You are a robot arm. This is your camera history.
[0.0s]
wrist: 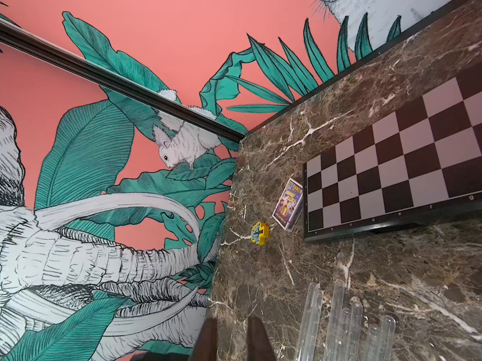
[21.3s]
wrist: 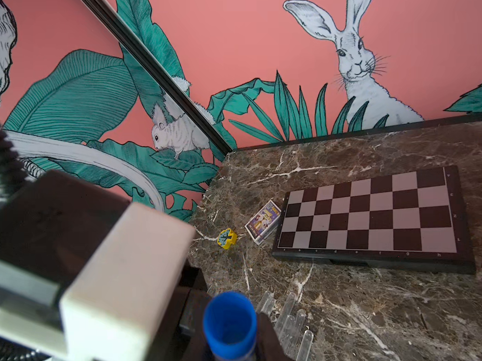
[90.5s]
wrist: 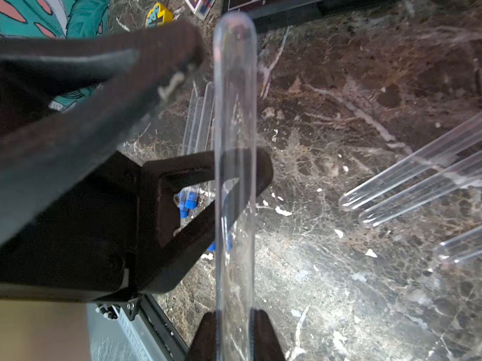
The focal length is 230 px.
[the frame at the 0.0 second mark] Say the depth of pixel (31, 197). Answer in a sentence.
From where the picture was taken, pixel (31, 197) is about 57.0 cm away.
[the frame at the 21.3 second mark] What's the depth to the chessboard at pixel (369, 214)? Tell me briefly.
The chessboard at pixel (369, 214) sits 38.4 cm from the camera.
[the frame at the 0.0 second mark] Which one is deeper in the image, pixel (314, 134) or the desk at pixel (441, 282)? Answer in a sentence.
Of the desk at pixel (441, 282) and pixel (314, 134), the more distant from the viewpoint is pixel (314, 134).
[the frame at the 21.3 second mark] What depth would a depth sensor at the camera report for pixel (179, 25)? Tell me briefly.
The z-distance from the camera to pixel (179, 25) is 59.7 cm.
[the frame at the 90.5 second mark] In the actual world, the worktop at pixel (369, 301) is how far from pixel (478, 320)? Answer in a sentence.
The distance separating the worktop at pixel (369, 301) and pixel (478, 320) is roughly 6.5 cm.
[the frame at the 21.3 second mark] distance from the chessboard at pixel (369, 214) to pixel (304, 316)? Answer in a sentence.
Taking depth into account, the chessboard at pixel (369, 214) and pixel (304, 316) are 18.9 cm apart.
